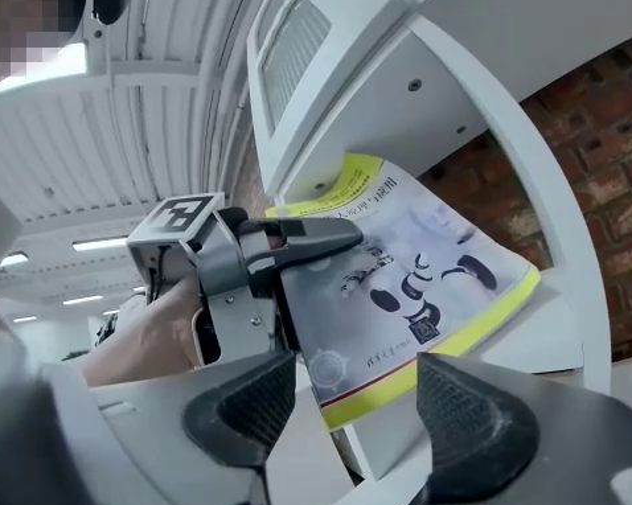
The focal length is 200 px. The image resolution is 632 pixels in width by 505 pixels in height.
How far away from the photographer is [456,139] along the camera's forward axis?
0.23m

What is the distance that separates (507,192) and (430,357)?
1.171 feet

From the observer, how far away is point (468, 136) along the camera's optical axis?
0.22 meters

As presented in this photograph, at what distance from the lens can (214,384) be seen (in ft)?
0.23

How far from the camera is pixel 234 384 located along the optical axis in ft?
0.23

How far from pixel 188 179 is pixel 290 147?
2.73 meters

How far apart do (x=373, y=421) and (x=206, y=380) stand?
0.28 meters

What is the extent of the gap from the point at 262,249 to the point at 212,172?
211.6cm

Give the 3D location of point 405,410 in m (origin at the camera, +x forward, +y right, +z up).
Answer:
(0.263, 0.140, -0.270)

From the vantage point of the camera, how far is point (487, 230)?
28.8cm

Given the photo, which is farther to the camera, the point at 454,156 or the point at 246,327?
the point at 454,156

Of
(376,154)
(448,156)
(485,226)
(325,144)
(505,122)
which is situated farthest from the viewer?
(448,156)

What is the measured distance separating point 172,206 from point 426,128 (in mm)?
290

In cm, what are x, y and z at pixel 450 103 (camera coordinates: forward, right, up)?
(16.3, 14.5, 17.2)

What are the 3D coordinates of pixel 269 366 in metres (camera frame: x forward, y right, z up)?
(0.090, -0.024, -0.055)

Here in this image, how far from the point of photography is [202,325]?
119mm

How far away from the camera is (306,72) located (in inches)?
7.19

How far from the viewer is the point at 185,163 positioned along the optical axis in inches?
81.02

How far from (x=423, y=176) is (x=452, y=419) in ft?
1.48

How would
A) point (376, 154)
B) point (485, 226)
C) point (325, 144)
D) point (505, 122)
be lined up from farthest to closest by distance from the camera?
point (485, 226), point (376, 154), point (325, 144), point (505, 122)

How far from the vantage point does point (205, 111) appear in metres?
1.23

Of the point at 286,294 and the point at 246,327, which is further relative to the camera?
the point at 286,294

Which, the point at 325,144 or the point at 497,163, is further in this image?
the point at 497,163
